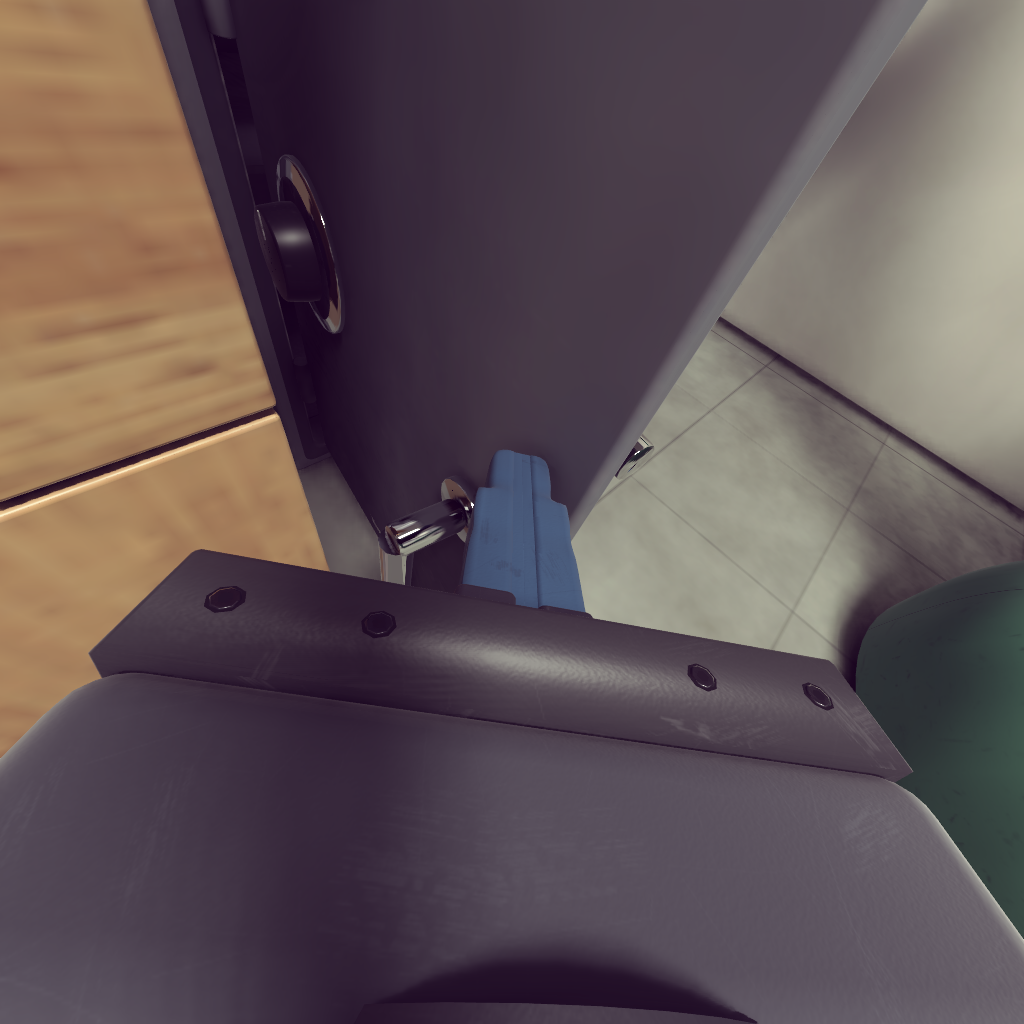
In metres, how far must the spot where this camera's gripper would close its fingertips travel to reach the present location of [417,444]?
0.118

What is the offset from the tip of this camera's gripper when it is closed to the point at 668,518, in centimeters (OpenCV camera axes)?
(24.1, 2.3, 47.8)

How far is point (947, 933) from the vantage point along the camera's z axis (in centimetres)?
4.3

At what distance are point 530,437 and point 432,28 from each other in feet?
0.390

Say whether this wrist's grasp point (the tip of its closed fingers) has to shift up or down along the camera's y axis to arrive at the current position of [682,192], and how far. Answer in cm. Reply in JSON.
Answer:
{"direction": "up", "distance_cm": 4.9}

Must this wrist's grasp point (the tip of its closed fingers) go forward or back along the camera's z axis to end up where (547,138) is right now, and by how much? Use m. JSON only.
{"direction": "back", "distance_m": 0.053}

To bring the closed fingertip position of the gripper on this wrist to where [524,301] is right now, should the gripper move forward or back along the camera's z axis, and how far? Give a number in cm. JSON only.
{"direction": "back", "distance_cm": 2.6}

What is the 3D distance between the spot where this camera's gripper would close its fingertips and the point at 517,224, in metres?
0.078

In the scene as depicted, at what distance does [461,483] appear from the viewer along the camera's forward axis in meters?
0.209

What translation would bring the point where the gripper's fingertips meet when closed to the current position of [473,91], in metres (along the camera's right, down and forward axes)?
(-0.012, -0.102, -0.040)

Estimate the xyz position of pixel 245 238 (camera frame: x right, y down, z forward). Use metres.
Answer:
(-0.209, -0.214, 0.319)

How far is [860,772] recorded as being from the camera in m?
0.059

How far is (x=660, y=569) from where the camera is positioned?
57.1cm

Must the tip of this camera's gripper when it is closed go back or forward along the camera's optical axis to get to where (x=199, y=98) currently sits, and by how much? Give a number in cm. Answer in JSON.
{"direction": "forward", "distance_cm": 10.1}

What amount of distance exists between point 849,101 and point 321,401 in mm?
462

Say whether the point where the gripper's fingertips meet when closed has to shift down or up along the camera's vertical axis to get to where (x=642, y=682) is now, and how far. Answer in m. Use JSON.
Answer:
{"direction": "down", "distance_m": 0.039}

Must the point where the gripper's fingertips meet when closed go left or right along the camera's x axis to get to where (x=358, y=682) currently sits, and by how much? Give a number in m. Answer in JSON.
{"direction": "left", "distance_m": 0.020}

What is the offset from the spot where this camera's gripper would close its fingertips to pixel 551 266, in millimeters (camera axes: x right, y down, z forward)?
(10, -55, -40)

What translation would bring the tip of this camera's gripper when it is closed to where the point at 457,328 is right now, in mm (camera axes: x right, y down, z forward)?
(-23, -60, 11)

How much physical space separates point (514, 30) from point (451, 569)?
0.823ft
